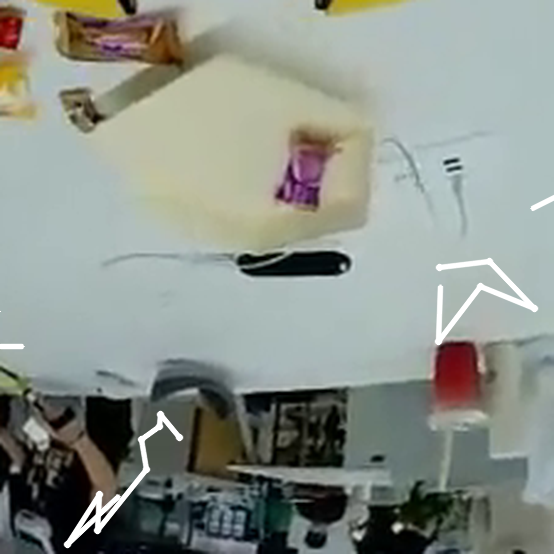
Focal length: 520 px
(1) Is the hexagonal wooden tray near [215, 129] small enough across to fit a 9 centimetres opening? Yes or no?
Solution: No
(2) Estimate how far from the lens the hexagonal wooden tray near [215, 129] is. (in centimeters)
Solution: Around 37.7 centimetres
